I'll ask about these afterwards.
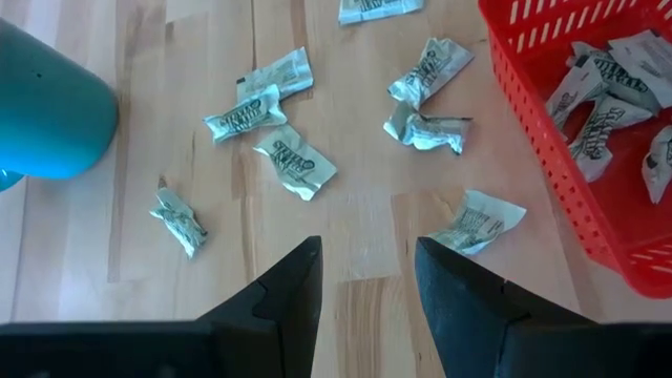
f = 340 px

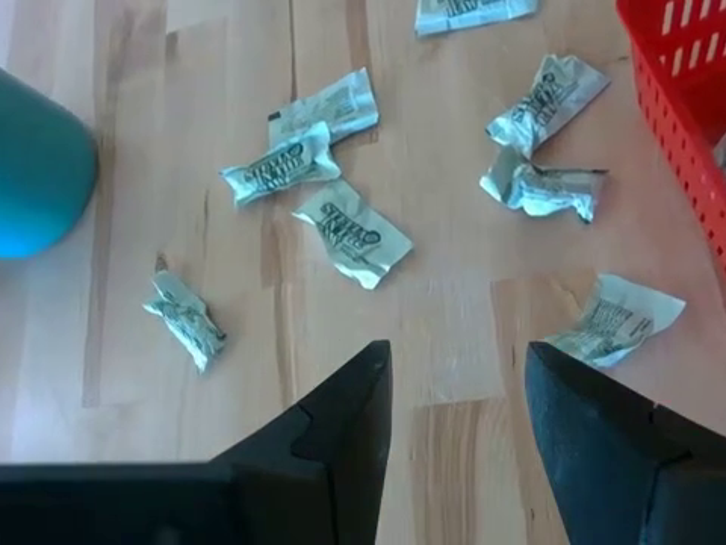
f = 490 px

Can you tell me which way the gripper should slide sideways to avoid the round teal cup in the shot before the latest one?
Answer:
right
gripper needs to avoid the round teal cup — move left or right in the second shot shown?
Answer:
right
